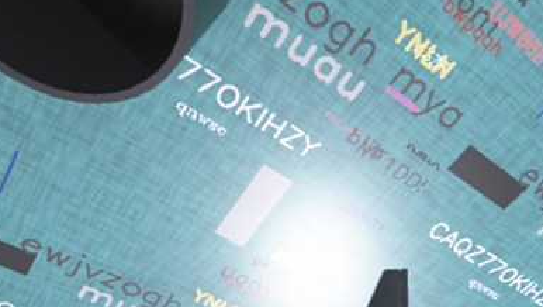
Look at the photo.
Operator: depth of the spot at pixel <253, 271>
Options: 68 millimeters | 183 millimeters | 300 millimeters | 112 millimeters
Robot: 300 millimeters
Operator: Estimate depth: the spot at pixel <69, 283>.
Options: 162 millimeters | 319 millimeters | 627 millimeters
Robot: 319 millimeters
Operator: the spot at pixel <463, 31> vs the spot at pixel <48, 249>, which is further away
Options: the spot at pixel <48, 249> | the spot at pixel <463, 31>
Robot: the spot at pixel <48, 249>
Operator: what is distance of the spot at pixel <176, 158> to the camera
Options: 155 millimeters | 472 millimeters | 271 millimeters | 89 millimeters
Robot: 271 millimeters
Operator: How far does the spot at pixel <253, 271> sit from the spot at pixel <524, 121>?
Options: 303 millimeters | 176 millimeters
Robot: 176 millimeters
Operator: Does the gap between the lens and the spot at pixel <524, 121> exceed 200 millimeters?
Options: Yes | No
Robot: Yes
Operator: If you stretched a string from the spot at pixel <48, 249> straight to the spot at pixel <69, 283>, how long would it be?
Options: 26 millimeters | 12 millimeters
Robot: 26 millimeters
